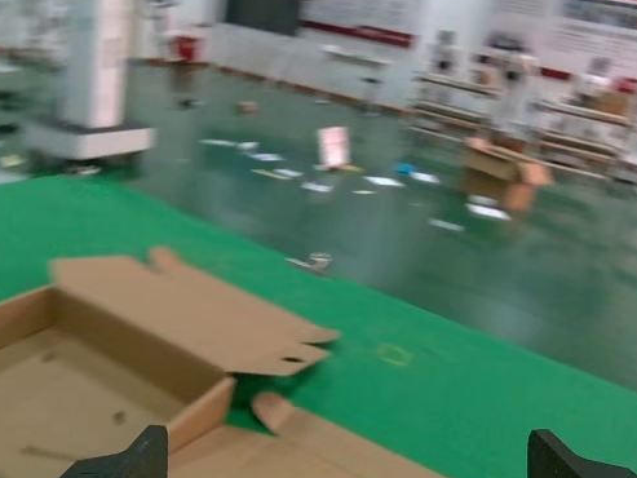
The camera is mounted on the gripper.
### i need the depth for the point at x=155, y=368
That's 0.51 meters.

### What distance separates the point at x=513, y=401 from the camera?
0.61 meters, roughly.

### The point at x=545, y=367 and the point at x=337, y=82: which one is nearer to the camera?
The point at x=545, y=367 is in front.

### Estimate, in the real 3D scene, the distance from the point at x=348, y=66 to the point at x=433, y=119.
Roughly 1.21 meters in a straight line.

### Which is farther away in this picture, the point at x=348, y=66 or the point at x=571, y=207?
The point at x=348, y=66 is deeper.

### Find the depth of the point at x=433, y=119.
I'd estimate 5.93 meters.

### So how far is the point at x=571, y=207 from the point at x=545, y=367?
roughly 4.49 meters

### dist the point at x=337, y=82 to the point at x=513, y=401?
Roughly 5.92 meters.

